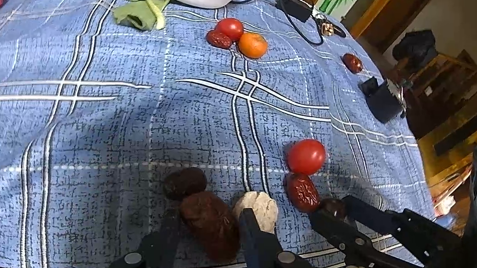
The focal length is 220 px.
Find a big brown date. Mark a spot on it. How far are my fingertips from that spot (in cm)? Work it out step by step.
Where the fingertips would meet: at (209, 215), depth ≈ 13.1 cm
Big brown date: at (209, 219), depth ≈ 11.2 cm
Forward = object depth − fingertip depth = 11.2 − 13.1 = -1.9 cm
Right of the fingertips ≈ 0.0 cm
Down from the fingertips ≈ -0.2 cm
Total distance = √(forward² + right² + down²) = √((-1.9)² + 0.0² + (-0.2)²) = 1.9 cm
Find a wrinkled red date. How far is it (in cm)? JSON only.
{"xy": [302, 193], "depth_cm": 15.2}
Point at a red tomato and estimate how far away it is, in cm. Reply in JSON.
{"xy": [306, 157], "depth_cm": 15.9}
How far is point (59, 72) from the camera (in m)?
0.15
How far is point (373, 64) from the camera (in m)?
0.39
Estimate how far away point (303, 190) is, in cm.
15.2
